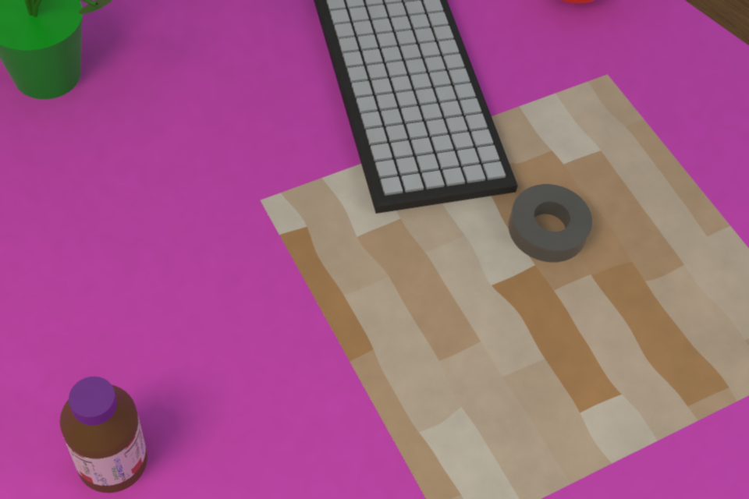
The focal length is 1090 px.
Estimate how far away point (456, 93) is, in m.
1.025
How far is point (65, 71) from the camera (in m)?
0.980
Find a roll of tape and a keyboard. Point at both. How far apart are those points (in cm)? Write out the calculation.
Roll of tape: at (541, 238), depth ≈ 93.5 cm
Keyboard: at (413, 103), depth ≈ 101.1 cm
Difference across the image ≈ 16.5 cm
Depth difference = 101.1 − 93.5 = 7.6 cm
Straight-line distance = √(difference across the image² + depth difference²) = √(16.5² + 7.6²) = 18.2 cm
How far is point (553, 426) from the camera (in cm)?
85.9
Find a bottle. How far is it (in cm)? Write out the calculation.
Pixel: (104, 435)
Opposite edges: (66, 443), (140, 425)
Apparent size = √((140 − 66)² + (443 − 425)²) = 76 px
Physical size ≈ 5.0 cm
Depth = focal length × physical size ÷ apparent size = 1090 × 5.0 ÷ 76 = 71.7 cm
